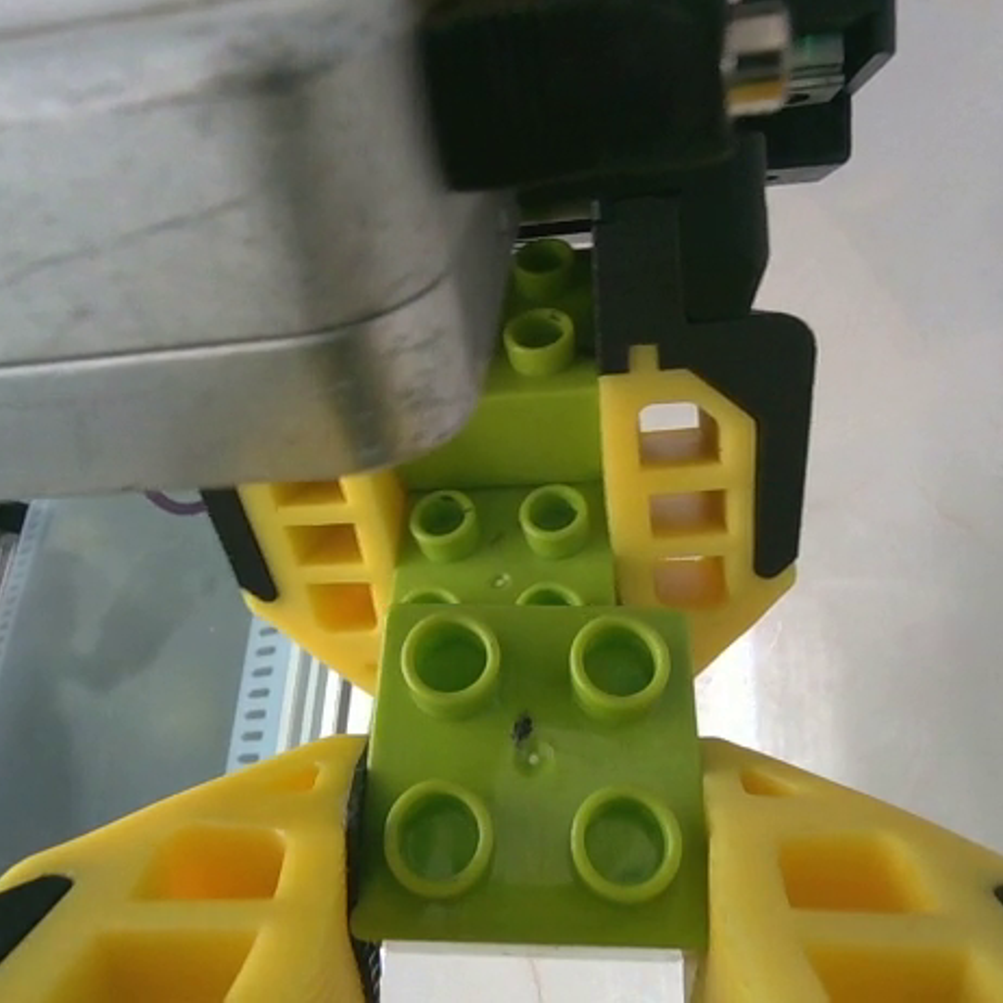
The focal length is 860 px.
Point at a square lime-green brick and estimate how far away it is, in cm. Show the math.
Location: (532, 754)
Edge pixels: (528, 942), (535, 608)
Span in the image = √((535 - 528)² + (942 - 608)²) = 334 px
Real span ≈ 3.0 cm
Depth = focal length · real span / span in the image = 860 · 3.0 / 334 = 7.7 cm
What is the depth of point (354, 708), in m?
0.387
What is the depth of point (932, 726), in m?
0.232
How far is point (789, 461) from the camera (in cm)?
10.7
